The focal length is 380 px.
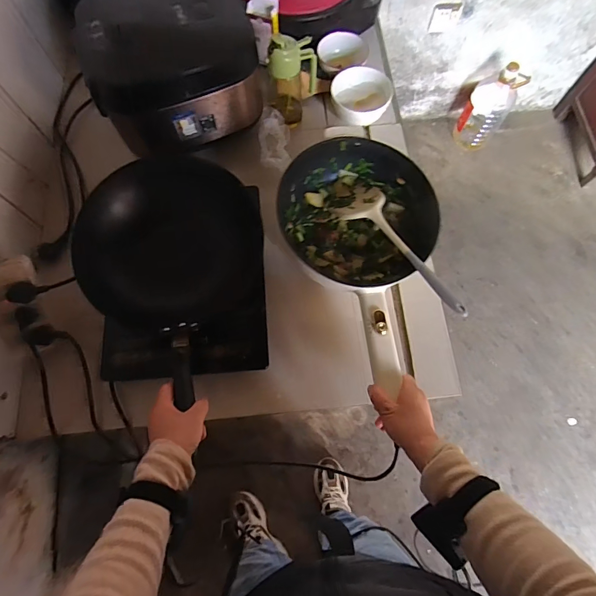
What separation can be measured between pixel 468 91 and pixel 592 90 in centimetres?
45.2

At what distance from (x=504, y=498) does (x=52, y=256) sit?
32.41 inches

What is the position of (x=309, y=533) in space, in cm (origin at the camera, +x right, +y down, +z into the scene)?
(3.4, 71.3, 114.6)

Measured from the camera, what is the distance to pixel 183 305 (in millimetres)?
636

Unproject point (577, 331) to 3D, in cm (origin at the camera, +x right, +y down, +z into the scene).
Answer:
(102.0, 12.2, 138.2)

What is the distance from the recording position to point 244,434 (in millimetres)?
1288

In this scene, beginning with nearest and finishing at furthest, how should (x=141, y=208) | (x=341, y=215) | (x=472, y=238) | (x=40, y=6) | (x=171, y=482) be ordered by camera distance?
(x=171, y=482), (x=141, y=208), (x=341, y=215), (x=40, y=6), (x=472, y=238)

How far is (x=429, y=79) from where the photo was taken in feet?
4.803

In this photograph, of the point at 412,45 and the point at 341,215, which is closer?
the point at 341,215

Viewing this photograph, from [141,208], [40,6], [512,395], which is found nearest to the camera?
[141,208]

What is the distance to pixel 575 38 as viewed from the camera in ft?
4.412

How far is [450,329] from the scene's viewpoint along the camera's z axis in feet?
4.381

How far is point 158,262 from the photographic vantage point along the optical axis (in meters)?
0.619

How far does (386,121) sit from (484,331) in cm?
85.3

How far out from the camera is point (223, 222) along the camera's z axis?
0.634m

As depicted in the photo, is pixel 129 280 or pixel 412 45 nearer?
pixel 129 280

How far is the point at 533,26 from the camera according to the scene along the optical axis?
4.278 ft

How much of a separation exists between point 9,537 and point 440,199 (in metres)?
1.538

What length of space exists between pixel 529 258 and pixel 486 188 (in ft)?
1.085

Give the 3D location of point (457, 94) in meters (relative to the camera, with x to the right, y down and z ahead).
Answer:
(0.648, -0.829, 1.540)

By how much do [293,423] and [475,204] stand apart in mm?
1109

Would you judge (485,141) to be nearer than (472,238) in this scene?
No

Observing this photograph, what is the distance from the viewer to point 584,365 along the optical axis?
1.332 m
